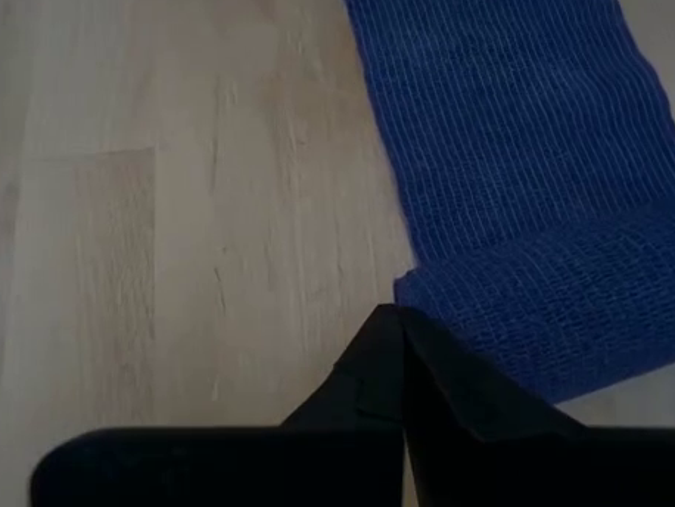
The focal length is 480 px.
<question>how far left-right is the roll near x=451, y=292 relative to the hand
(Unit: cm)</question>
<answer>right by 1.3 centimeters</answer>
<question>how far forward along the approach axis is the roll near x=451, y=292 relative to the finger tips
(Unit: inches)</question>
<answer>0.4 inches</answer>
